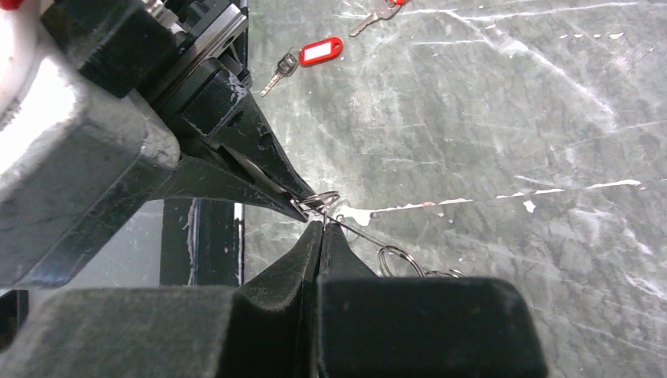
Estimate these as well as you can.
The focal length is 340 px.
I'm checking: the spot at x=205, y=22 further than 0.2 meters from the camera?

no

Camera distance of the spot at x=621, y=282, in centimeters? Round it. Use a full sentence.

Seen from the camera, the spot at x=621, y=282 lies at a depth of 21 centimeters.

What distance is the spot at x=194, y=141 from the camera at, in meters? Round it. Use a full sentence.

The range from the camera to the spot at x=194, y=141 is 0.12 meters.

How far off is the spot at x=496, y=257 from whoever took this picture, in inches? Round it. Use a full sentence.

Measured from the camera, the spot at x=496, y=257 is 9 inches away.

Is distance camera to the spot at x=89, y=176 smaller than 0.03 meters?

no

